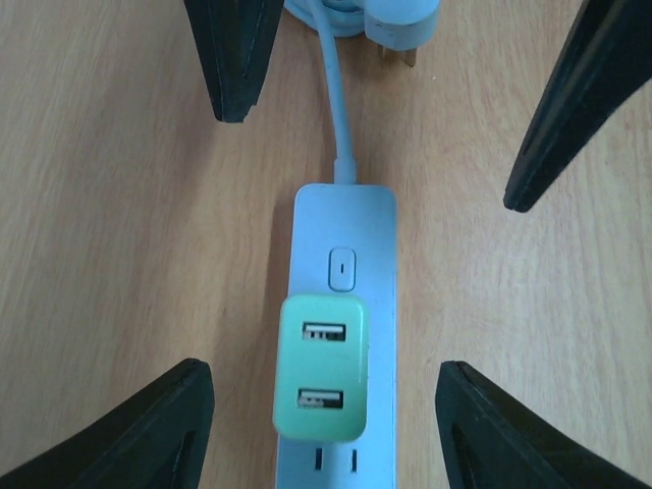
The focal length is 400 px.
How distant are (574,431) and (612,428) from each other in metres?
0.02

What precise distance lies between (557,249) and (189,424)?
0.18 meters

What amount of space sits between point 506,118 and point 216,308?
0.582 feet

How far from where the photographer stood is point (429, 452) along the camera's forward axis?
6.65 inches

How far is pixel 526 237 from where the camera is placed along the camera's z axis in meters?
0.19

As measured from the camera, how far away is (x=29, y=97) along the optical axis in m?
0.22

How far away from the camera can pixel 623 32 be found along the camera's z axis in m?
0.07

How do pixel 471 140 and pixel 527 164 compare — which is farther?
pixel 471 140

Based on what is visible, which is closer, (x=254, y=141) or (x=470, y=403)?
(x=470, y=403)

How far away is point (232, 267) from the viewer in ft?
0.63

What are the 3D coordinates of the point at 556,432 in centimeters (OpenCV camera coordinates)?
(3.6, 3.0, 6.1)

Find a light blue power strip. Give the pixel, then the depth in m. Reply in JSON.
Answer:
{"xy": [346, 229], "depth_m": 0.167}

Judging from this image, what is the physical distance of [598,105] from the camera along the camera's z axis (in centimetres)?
8.3

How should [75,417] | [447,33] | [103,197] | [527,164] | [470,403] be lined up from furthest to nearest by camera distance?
1. [447,33]
2. [103,197]
3. [75,417]
4. [527,164]
5. [470,403]

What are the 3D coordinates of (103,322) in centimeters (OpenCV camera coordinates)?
(-10.4, 3.8, 18.8)

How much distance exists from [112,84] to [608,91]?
23.4 centimetres

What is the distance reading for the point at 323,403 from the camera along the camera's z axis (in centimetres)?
10.8

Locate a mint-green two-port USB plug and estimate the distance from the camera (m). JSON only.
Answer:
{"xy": [324, 368], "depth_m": 0.110}

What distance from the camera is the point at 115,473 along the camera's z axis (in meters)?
0.05
